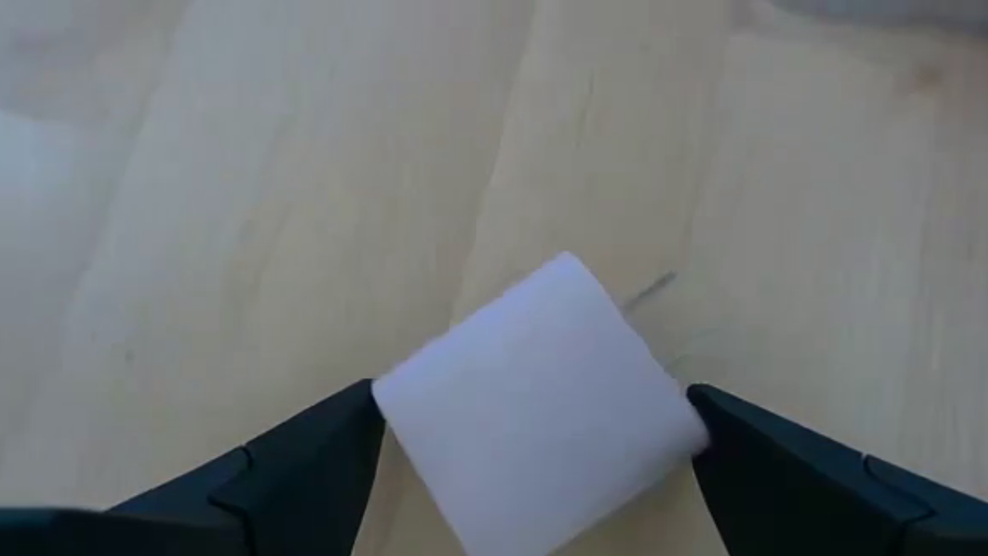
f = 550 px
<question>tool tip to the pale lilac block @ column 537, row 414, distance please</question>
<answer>17 millimeters</answer>
